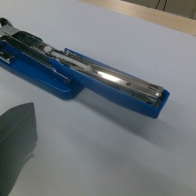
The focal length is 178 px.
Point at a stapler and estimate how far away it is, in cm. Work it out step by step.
Position in the image: (78, 75)
Endpoints: (63, 98), (82, 54)
Span in pixels = √((82 - 63)² + (98 - 54)²) = 48 px
Actual span ≈ 4.8 cm
Distance = focal length × actual span / span in pixels = 178 × 4.8 / 48 = 17.8 cm
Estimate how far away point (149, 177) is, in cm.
13.2
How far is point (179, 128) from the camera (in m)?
0.160
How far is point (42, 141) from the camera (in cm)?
15.0
